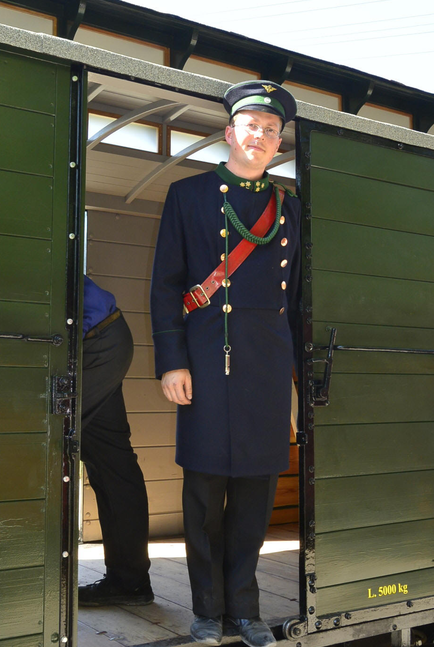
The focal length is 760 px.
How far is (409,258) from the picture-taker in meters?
3.40

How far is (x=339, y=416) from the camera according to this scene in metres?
3.06

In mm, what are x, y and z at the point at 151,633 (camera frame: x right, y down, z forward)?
(-235, 1120, 2768)

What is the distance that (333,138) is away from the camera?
3.16 meters

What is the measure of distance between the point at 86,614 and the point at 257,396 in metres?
1.18

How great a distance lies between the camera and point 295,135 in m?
3.10

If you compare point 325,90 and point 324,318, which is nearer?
point 324,318

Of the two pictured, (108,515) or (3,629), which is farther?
(108,515)

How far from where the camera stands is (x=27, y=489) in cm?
233

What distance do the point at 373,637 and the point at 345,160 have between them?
85.7 inches

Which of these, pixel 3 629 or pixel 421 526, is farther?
pixel 421 526

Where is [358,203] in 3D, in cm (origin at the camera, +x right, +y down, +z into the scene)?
(60, -51, 323)

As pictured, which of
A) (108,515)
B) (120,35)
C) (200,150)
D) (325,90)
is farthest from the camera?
(325,90)

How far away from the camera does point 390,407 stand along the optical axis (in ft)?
10.7

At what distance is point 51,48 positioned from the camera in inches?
95.4

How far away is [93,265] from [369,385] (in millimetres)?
2231

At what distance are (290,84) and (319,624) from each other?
14.8 ft

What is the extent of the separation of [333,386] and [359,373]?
0.16m

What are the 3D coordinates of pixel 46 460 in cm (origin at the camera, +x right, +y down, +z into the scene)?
(-52, 42, 237)

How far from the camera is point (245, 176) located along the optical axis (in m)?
2.82

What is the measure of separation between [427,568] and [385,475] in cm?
48

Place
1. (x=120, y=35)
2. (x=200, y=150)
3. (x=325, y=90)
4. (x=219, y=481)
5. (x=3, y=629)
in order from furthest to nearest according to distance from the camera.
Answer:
(x=325, y=90) > (x=120, y=35) > (x=200, y=150) > (x=219, y=481) > (x=3, y=629)

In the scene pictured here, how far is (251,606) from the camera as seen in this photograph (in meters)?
2.72
